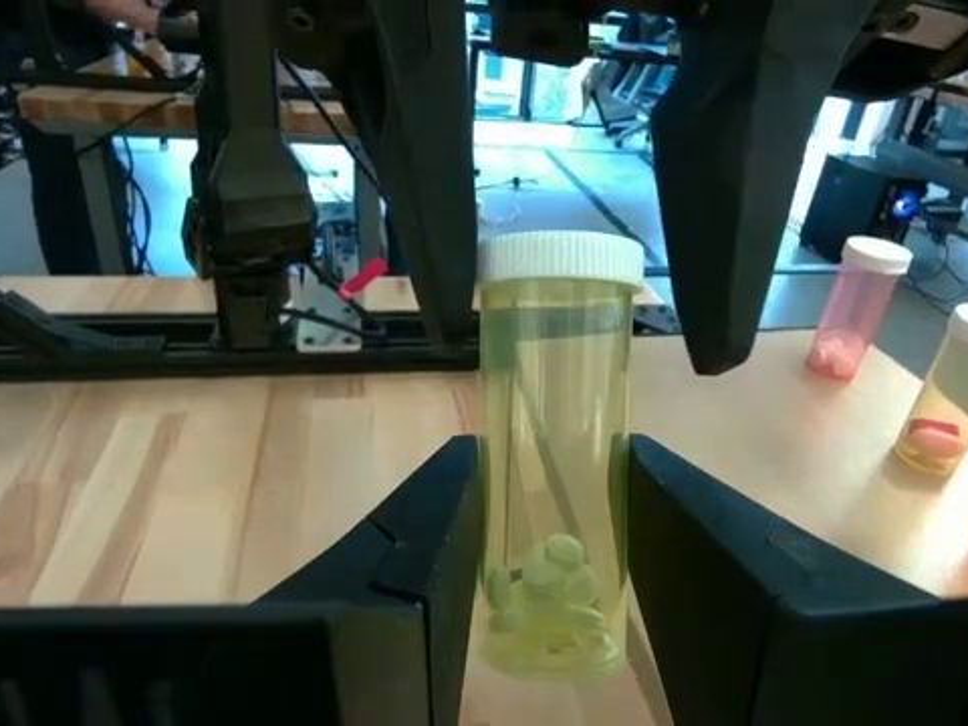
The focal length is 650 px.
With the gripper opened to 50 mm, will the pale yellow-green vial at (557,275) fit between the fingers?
Yes.
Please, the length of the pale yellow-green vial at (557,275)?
Approximately 63 mm.
